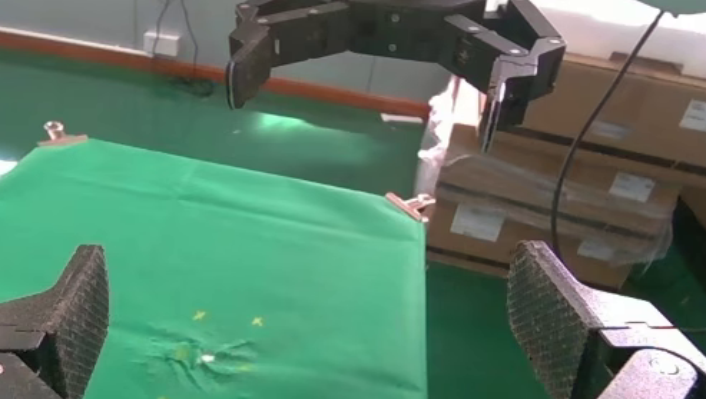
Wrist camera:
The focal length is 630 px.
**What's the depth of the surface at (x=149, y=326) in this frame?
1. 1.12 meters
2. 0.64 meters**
2. 0.64 meters

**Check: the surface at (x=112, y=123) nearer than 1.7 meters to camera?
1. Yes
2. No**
2. No

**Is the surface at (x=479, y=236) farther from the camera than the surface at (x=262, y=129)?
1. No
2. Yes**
1. No

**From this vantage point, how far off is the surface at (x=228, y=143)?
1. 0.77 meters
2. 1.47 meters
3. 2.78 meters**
3. 2.78 meters

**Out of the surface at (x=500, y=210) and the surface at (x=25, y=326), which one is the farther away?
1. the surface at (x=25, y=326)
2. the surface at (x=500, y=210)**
2. the surface at (x=500, y=210)

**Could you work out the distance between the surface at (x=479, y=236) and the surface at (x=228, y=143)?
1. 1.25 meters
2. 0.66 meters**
1. 1.25 meters

